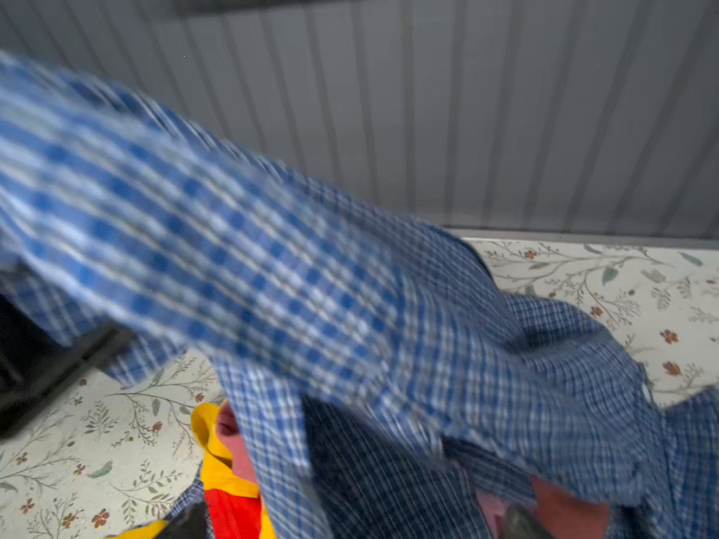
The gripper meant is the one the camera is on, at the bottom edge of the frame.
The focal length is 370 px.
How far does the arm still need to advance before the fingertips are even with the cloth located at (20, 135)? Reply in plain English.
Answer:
The approach-axis offset between the TCP and the cloth located at (20, 135) is 7mm.
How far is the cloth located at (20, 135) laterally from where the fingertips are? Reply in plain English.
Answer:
The side offset from the fingertips to the cloth located at (20, 135) works out to 56mm to the left.
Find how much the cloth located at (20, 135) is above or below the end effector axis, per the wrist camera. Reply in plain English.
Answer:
Viewed through the wrist-mounted camera, the cloth located at (20, 135) is displaced vertically from the gripper's boresight by 85mm up.
